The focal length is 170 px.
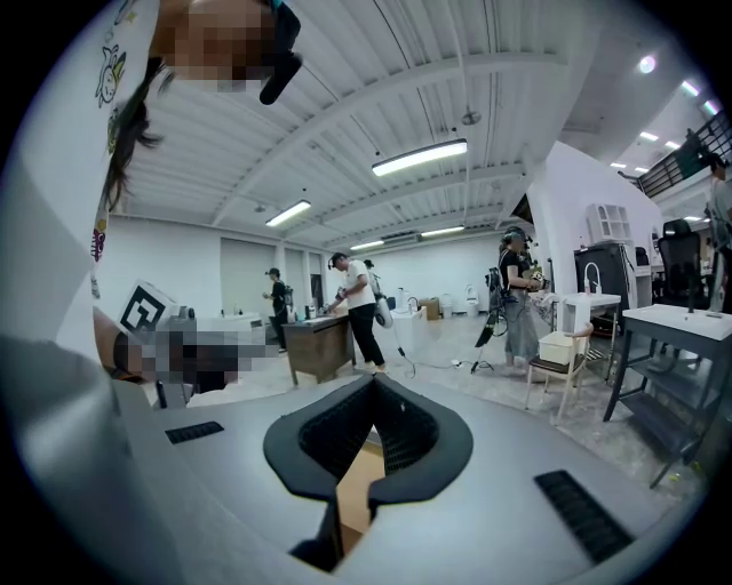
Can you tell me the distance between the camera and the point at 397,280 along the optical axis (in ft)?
18.414

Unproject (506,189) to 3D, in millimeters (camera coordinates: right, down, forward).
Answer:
(2626, -2047, 2669)

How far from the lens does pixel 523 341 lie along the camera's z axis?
130.0 centimetres

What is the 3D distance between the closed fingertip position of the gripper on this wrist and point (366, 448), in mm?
671

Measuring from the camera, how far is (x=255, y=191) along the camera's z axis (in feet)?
7.511

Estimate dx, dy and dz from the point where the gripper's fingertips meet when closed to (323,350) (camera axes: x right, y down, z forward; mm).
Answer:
(-559, 595, 1670)

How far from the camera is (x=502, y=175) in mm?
2038

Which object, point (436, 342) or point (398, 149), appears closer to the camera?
point (398, 149)

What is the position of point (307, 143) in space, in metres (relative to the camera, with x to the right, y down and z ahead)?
(-0.822, -1.781, 1.624)

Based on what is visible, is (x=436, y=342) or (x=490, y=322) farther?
(x=436, y=342)

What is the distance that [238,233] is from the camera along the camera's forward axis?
3285 millimetres

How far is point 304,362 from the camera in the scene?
1.733m

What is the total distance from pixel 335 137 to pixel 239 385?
3.257 metres

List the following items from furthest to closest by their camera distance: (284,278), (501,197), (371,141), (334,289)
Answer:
(334,289) → (284,278) → (501,197) → (371,141)

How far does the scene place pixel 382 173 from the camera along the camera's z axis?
6.391ft

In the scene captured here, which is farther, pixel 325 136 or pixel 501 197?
pixel 501 197

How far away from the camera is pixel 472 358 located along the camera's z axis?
6.857ft

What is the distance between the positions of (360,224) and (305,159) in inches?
99.21

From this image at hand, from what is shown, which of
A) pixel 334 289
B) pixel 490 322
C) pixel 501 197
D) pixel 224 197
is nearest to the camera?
pixel 490 322

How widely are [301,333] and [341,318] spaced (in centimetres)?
57.6

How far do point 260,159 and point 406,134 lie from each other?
188.1 centimetres

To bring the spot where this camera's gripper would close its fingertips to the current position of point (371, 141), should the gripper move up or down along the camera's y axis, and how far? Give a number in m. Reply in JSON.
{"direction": "up", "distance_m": 1.895}

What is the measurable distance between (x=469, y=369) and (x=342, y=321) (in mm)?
1674

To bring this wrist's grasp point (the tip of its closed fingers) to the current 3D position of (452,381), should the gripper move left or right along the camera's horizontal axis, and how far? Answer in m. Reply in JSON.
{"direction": "right", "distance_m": 0.827}

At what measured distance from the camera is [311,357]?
169.1 centimetres

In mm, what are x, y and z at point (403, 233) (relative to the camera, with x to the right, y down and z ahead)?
(842, -1726, 5024)

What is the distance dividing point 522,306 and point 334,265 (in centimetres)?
204.2
